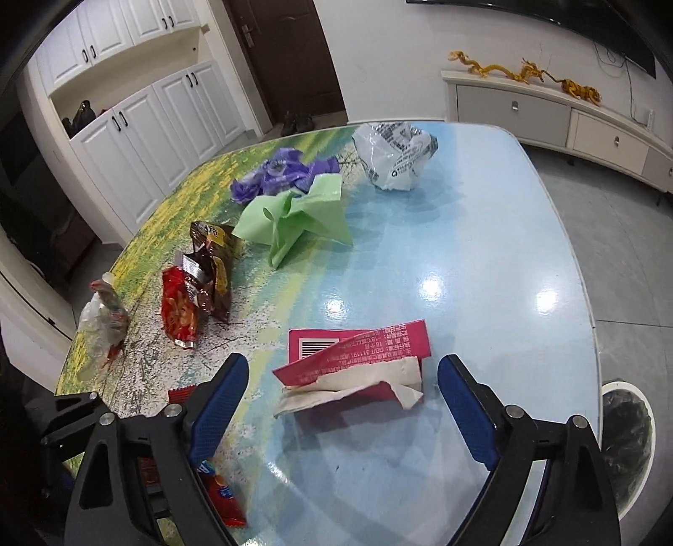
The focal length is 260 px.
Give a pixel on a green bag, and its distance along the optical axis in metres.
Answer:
(294, 218), 0.176 metres

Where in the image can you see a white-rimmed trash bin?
[627, 437]

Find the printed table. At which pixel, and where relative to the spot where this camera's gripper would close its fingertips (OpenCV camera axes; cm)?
(483, 234), offset (10.0, -7.3, 3.4)

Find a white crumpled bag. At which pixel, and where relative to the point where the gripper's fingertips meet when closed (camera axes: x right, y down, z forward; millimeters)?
[396,155], offset (42, -141, 57)

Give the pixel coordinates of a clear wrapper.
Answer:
[103, 319]

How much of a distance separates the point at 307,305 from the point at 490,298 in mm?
114

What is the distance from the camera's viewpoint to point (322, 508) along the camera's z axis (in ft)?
0.296

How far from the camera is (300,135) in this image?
36.7 centimetres

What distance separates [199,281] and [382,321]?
133 mm

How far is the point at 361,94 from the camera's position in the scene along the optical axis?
122.9cm

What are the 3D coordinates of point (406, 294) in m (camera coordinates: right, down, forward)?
(0.038, 0.005, 0.152)

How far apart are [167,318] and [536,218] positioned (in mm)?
285

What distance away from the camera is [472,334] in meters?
0.126

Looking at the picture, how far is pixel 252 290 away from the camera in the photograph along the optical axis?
0.607ft

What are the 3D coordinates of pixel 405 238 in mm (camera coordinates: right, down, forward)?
(45, -34, 179)

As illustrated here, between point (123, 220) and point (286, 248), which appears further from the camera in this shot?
point (123, 220)

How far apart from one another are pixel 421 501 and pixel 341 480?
0.130 feet

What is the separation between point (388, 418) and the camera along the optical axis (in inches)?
4.44

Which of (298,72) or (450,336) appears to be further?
(298,72)

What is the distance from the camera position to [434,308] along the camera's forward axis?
142 millimetres

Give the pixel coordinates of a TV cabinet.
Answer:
(559, 122)

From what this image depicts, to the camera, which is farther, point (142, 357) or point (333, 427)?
point (142, 357)

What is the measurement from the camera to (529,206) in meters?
0.168
